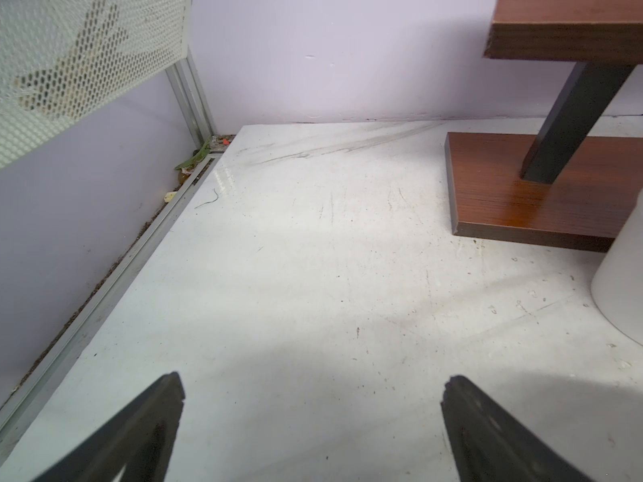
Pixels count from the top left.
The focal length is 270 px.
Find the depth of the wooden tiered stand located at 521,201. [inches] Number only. 9.6
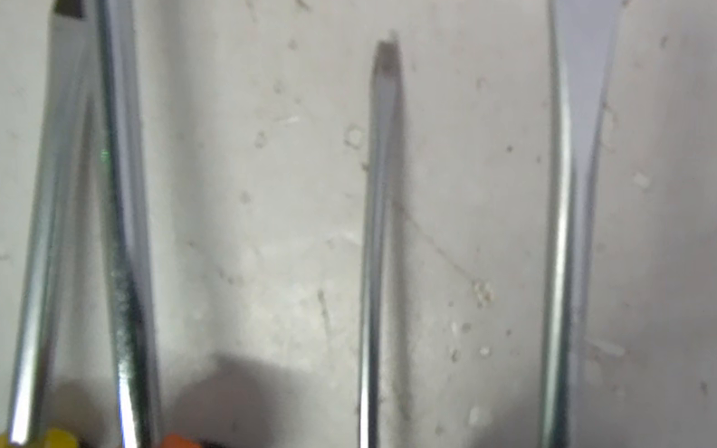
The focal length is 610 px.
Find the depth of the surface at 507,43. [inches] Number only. 3.2
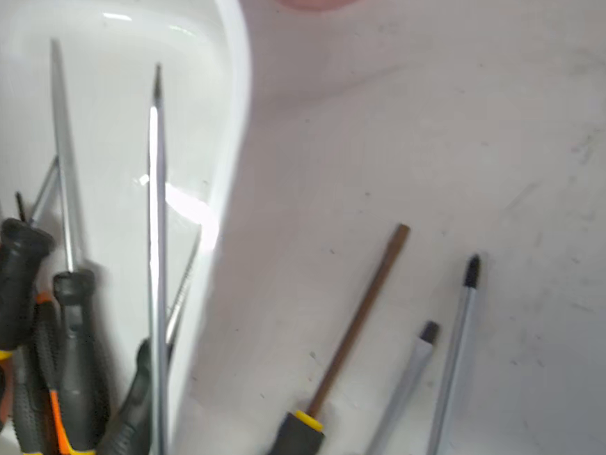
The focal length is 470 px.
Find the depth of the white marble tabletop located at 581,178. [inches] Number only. 10.0
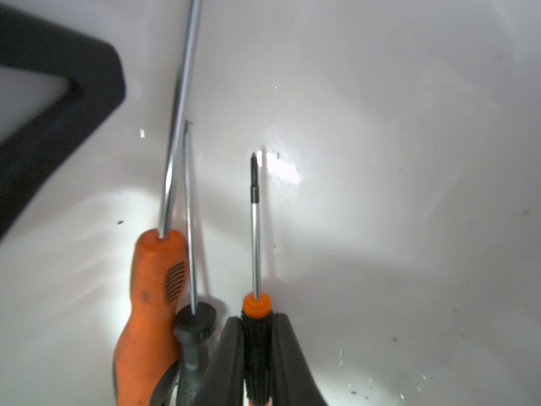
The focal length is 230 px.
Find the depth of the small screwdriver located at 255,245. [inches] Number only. 3.6
